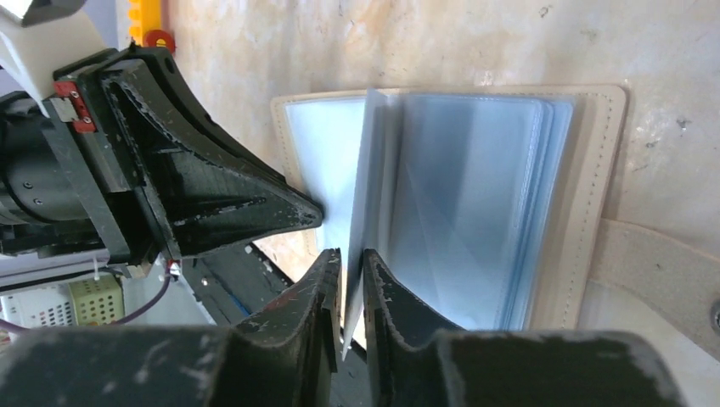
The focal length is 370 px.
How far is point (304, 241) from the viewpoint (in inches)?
9.72

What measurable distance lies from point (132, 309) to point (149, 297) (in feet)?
0.528

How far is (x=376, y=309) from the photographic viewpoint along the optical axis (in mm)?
87

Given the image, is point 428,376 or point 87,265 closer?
point 428,376

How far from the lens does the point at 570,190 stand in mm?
124

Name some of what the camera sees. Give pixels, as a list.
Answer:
- clear sleeve [378, 187]

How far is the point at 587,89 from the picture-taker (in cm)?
11.6

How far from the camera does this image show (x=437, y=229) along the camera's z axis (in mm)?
169

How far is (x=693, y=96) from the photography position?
3.88 inches

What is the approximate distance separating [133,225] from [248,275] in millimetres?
143

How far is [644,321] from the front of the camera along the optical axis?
11.3 cm

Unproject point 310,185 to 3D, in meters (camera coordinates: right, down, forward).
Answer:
(-0.030, -0.012, 0.218)

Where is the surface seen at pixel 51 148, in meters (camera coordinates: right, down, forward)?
(-0.138, -0.026, 0.162)

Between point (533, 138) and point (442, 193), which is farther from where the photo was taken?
point (442, 193)

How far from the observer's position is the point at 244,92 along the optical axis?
282mm

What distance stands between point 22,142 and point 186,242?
0.272 feet

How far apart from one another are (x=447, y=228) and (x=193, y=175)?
128mm
